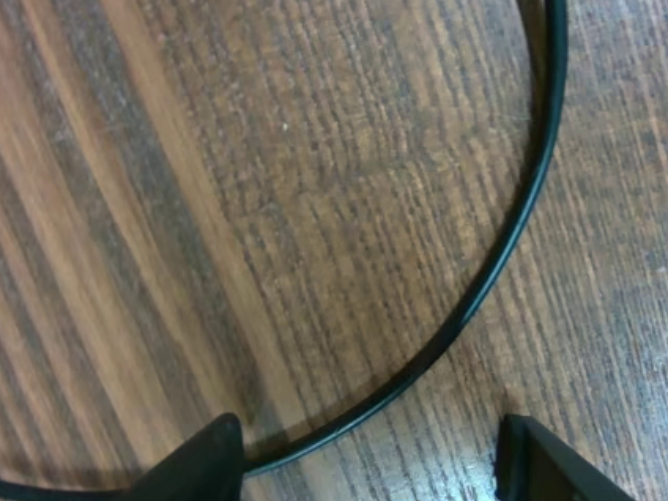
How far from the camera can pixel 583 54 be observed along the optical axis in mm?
82

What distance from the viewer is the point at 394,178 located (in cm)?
9.2

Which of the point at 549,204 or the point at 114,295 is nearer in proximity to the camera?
the point at 549,204

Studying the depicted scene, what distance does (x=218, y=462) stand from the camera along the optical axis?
8.1cm

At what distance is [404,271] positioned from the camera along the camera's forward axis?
9.4 cm

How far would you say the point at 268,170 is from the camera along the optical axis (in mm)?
97

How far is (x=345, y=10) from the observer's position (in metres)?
0.090

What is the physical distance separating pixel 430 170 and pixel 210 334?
0.054 meters

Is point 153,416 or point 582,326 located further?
point 153,416

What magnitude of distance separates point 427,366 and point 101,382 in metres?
0.069

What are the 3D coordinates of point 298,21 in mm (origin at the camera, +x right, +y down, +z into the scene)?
(-6, -41, 92)

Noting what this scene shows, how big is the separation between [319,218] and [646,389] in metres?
0.068

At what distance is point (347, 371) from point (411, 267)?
24 millimetres

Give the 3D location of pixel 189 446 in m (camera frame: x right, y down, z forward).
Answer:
(-0.021, 0.030, 0.079)

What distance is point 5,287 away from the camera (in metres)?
0.114

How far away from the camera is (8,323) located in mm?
115

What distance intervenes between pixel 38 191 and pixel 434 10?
0.085 meters

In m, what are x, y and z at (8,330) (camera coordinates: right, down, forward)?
(-0.069, 0.017, 0.115)

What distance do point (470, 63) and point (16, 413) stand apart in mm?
119

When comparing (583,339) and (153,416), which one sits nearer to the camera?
(583,339)

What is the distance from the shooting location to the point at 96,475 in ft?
0.378
